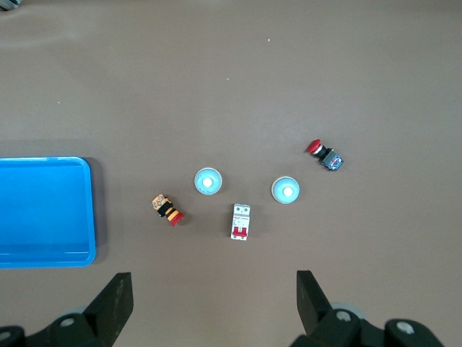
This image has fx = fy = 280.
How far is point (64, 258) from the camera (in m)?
0.67
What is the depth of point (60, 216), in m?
0.68
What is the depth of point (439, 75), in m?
0.63
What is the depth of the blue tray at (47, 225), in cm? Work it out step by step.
Real size ≈ 26.1 cm
Edges: (46, 158), (48, 267)
Size in pixels = sqrt((48 - 46)^2 + (267 - 158)^2) = 109 px
Depth = focal length * real size / size in pixels = 280 * 26.1 / 109 = 67.0 cm
